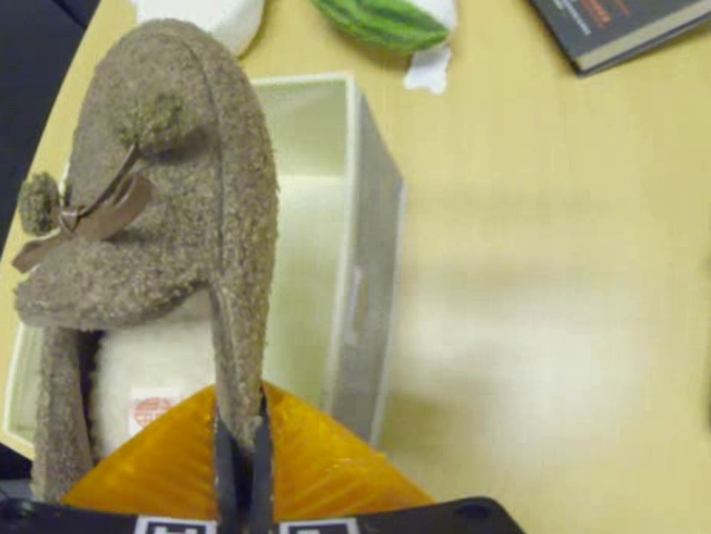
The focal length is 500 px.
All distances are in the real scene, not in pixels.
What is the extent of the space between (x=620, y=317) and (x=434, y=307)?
146 millimetres

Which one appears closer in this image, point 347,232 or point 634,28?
point 347,232

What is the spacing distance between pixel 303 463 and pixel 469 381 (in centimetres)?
26.7

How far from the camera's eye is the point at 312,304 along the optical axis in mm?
372

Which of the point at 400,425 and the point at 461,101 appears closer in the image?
the point at 400,425

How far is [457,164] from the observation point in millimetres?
396

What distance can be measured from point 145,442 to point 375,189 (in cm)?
21.5

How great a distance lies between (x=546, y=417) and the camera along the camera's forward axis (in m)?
0.329

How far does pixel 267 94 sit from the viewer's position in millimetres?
266

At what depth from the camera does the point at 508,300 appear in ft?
1.180

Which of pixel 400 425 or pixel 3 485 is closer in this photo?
pixel 400 425

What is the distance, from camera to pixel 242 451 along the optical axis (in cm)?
11.3

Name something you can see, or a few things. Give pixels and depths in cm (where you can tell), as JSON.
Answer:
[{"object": "table", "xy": [568, 224], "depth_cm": 36.1}, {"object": "box", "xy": [361, 224], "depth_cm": 25.0}, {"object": "shoe", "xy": [153, 224]}]

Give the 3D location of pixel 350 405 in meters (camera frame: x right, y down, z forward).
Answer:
(0.000, 0.087, 0.264)

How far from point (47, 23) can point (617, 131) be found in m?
1.049

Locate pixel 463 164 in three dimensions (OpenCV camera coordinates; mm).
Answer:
(91, -92, 395)

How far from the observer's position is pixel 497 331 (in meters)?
0.357

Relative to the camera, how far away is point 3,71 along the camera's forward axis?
735 millimetres
